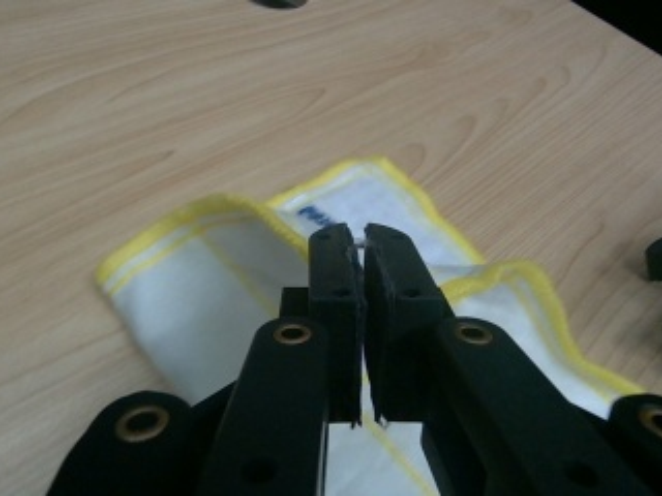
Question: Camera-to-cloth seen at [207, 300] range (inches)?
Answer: ~6.4 in

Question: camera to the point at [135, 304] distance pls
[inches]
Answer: ~6.4 in

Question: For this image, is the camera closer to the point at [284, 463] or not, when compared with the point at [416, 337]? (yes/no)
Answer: Yes

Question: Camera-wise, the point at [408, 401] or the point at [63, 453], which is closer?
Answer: The point at [408, 401]

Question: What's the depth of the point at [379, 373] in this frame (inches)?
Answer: ~3.3 in

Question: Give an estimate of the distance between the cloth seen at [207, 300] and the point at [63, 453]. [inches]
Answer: ~2.5 in

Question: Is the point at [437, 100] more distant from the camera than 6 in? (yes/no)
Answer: Yes

